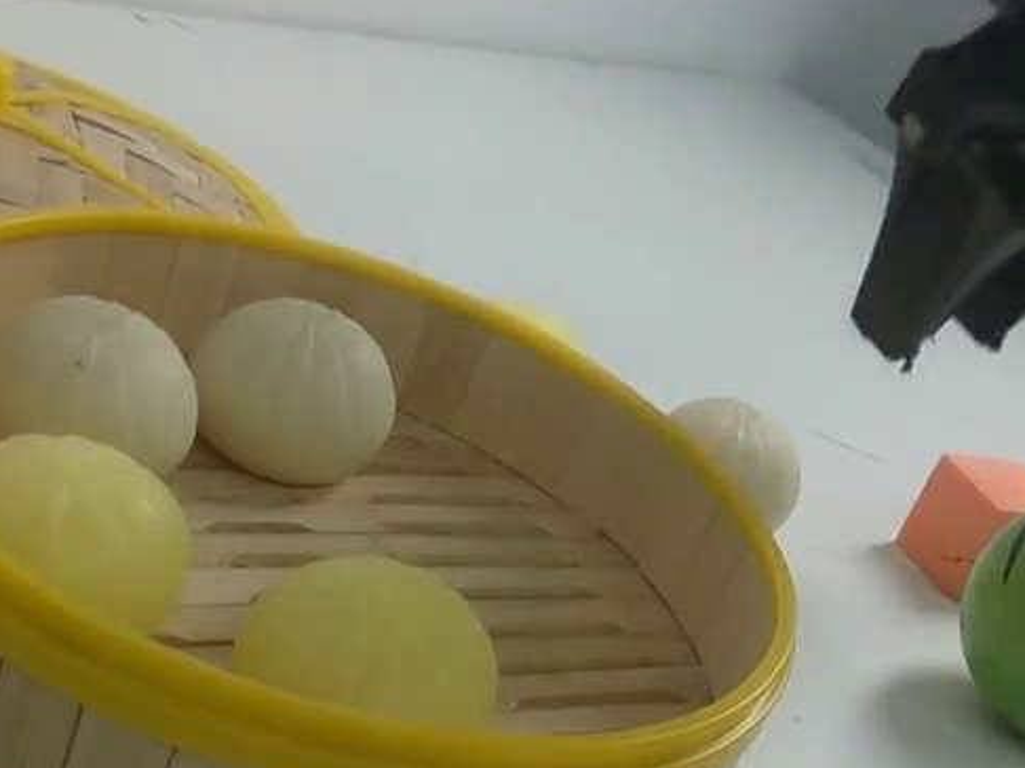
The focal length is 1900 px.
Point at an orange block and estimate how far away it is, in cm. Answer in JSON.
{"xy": [983, 490], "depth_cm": 61.4}
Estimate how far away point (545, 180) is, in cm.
82.7
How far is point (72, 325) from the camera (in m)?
0.427
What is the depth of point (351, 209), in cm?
71.9
